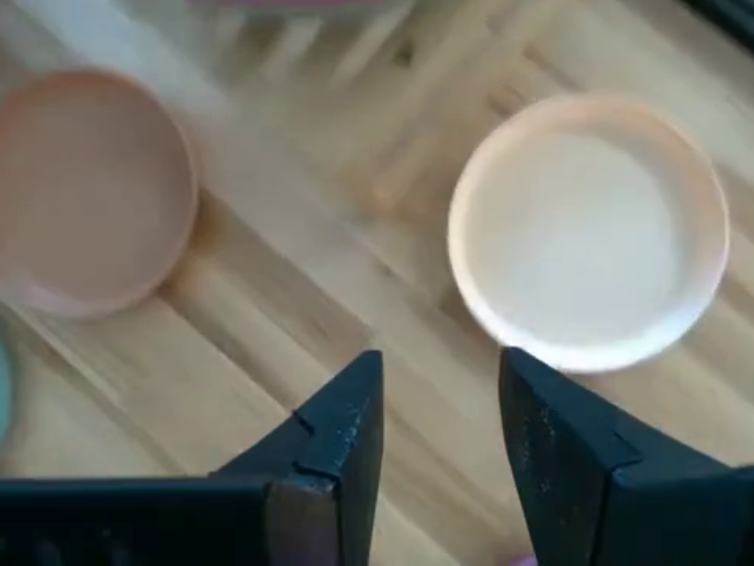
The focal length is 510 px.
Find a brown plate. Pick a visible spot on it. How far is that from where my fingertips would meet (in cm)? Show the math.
Where the fingertips would meet: pixel (443, 370), depth ≈ 10.9 cm
Brown plate: pixel (79, 175), depth ≈ 39.6 cm
Forward = object depth − fingertip depth = 39.6 − 10.9 = 28.7 cm
Right of the fingertips ≈ -25.8 cm
Down from the fingertips ≈ -10.4 cm
Distance = √(forward² + right² + down²) = √(28.7² + (-25.8)² + (-10.4)²) = 40.0 cm
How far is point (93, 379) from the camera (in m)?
0.396
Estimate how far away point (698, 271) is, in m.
0.354
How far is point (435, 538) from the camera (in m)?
0.375
